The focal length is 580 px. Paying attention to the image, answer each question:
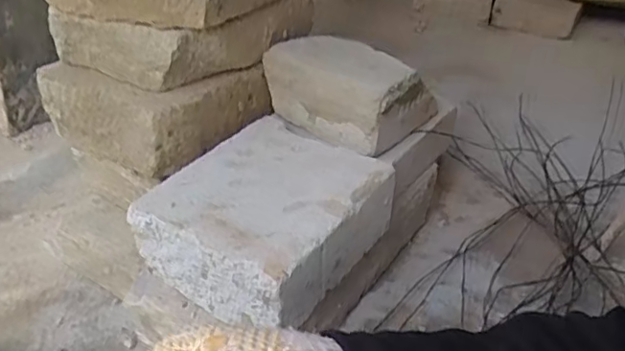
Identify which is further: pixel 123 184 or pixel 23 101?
pixel 23 101

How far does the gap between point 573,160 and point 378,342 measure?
0.883 meters

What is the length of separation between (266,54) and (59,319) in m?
0.439

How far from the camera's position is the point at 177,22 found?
25.78 inches

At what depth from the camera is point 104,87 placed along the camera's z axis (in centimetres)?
69.0

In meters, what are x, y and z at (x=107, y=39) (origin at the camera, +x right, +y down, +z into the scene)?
(-0.243, -0.161, 0.682)

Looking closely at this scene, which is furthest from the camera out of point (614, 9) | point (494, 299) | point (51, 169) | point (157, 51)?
point (614, 9)

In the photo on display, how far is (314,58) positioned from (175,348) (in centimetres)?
53.7

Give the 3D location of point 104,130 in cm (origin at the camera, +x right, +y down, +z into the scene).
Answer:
(-25.7, -5.5, 71.3)

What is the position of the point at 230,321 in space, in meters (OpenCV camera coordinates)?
(-0.087, 0.155, 0.608)

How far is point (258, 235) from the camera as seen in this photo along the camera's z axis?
57.9 centimetres

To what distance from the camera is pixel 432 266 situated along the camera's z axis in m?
0.804

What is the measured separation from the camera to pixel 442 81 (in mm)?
1238

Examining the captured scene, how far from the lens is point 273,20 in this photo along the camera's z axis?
0.767m

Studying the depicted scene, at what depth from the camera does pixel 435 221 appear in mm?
880

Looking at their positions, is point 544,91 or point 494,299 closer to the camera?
point 494,299

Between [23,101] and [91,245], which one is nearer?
[91,245]

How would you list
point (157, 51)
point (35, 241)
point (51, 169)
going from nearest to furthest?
1. point (157, 51)
2. point (35, 241)
3. point (51, 169)

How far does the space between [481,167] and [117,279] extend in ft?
1.960

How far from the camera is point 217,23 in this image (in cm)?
66.6

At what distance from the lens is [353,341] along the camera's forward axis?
0.240 metres

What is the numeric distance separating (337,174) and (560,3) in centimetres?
91.6

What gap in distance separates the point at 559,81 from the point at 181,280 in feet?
3.370
